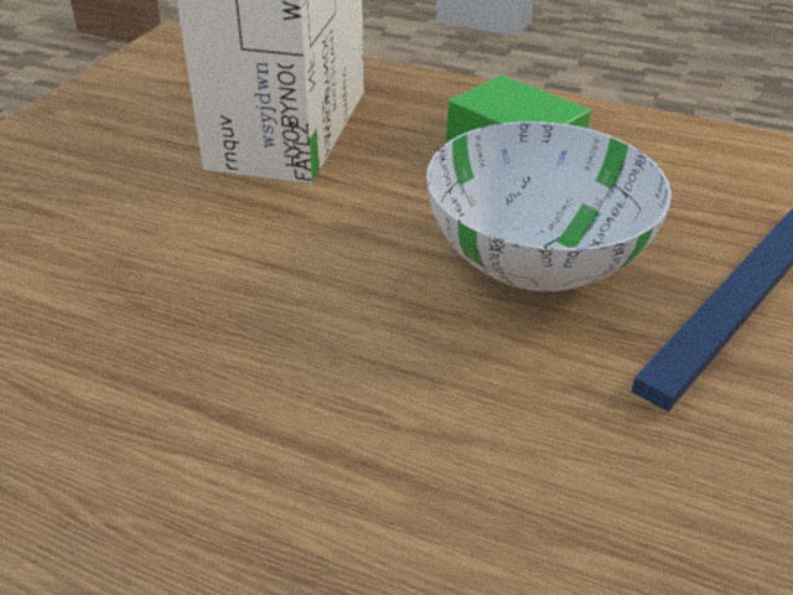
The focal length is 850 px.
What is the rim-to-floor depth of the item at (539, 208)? 6.3 cm
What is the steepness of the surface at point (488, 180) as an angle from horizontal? 55°
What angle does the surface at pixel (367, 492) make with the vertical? 90°
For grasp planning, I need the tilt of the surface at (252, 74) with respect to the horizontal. 90°
